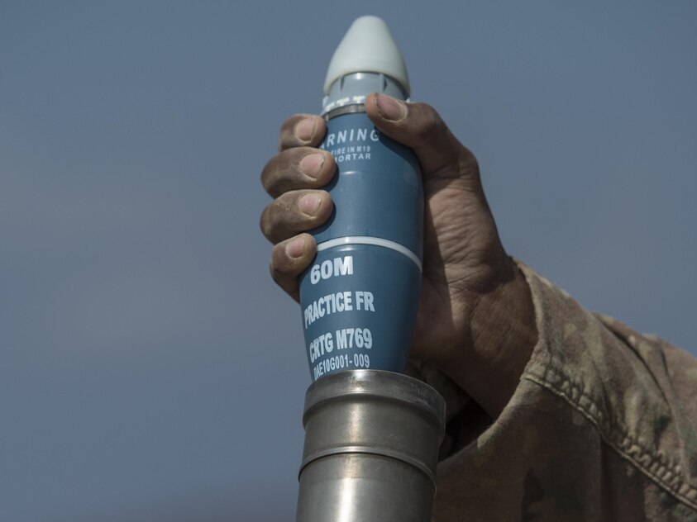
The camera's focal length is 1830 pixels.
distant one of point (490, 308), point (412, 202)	point (490, 308)
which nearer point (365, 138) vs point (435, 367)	point (365, 138)
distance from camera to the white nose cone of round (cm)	89
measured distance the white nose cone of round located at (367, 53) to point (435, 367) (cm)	20
